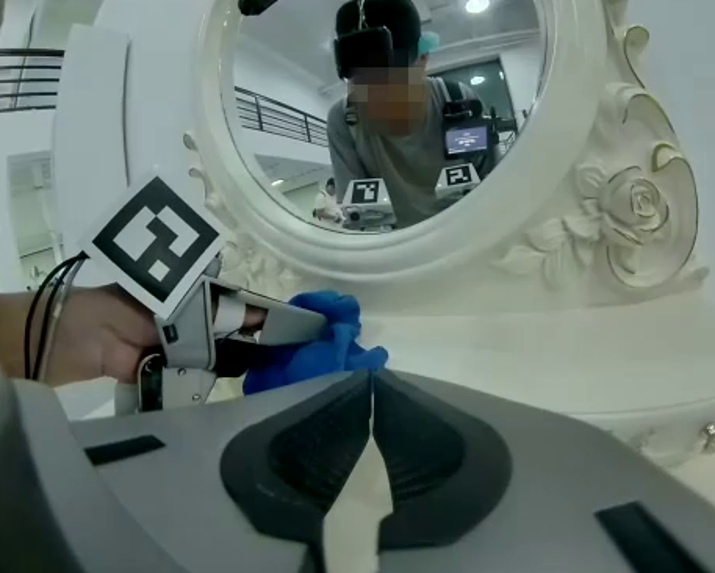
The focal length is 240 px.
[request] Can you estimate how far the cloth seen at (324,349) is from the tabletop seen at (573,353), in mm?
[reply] 221
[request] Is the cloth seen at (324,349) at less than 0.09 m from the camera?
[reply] No
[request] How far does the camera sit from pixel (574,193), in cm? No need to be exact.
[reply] 15
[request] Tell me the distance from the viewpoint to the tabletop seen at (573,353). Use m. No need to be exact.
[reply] 0.16
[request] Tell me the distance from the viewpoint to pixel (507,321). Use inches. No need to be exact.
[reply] 9
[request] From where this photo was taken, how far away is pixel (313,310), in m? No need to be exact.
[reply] 0.22
